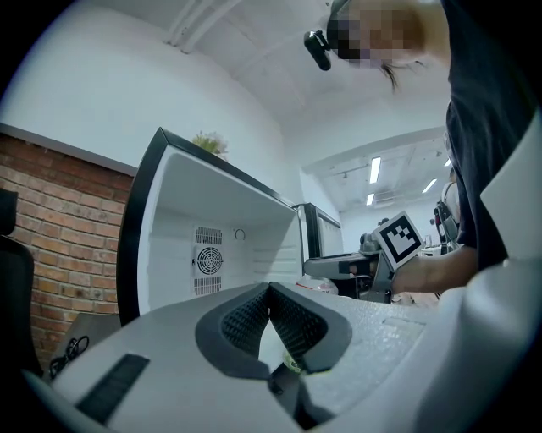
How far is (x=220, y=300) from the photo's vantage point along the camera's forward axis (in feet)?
0.23

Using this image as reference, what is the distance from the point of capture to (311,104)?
5.270 ft

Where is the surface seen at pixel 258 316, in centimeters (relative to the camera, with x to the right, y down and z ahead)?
(-0.8, 7.5, 8.1)

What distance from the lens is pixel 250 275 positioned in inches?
18.16

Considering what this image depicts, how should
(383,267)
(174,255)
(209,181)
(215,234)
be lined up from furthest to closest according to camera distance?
(215,234) → (174,255) → (209,181) → (383,267)

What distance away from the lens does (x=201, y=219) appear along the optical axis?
0.36 meters

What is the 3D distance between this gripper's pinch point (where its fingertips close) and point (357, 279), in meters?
0.16

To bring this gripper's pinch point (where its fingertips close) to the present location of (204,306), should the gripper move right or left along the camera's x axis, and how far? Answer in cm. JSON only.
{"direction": "left", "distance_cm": 4.6}

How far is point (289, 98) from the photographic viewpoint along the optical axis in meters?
1.48

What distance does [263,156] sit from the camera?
1.29 m

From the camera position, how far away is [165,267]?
252 mm

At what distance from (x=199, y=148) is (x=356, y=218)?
5217mm

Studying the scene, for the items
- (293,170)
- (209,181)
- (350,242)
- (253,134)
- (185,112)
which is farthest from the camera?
(350,242)

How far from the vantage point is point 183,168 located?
16.4 centimetres

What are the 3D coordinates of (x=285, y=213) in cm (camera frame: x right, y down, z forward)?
(4.9, -1.0, 39.1)

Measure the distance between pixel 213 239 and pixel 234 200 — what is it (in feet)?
0.58

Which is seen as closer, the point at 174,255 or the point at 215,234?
the point at 174,255

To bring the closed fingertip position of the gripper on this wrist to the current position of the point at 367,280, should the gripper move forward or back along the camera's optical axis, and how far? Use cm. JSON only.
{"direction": "forward", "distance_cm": 4.8}

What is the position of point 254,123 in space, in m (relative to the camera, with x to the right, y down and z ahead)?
(-0.178, -1.081, 1.284)

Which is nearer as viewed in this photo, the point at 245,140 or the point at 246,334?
the point at 246,334

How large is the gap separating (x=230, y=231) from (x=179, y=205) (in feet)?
0.68

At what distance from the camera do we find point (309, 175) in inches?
72.19

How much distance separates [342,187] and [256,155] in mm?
3288

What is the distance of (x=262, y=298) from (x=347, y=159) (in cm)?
181.2

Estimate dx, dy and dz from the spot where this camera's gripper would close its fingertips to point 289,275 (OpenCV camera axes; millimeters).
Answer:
(53, 133, 273)

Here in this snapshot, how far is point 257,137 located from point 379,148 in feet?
4.73

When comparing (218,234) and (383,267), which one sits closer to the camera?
(383,267)
